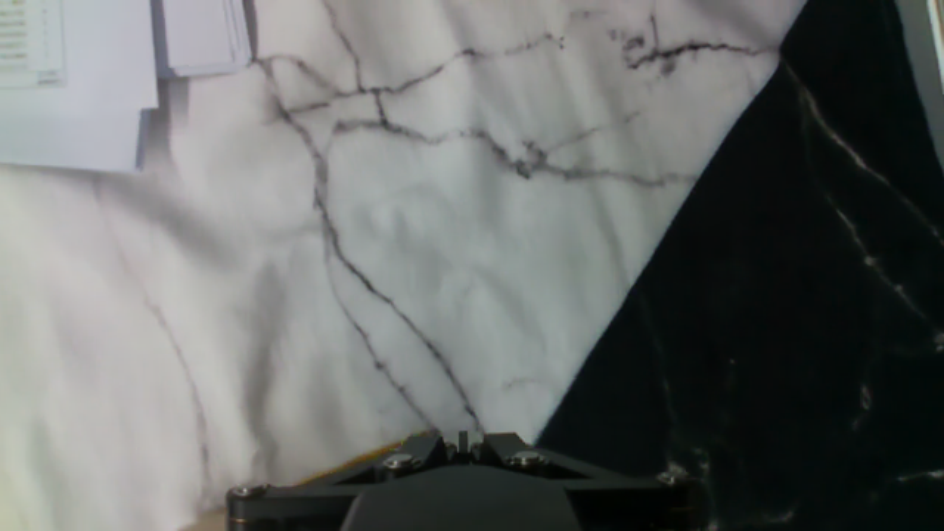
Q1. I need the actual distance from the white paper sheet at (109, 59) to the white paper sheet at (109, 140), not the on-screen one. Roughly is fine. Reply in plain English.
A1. The white paper sheet at (109, 59) and the white paper sheet at (109, 140) are 40 mm apart.

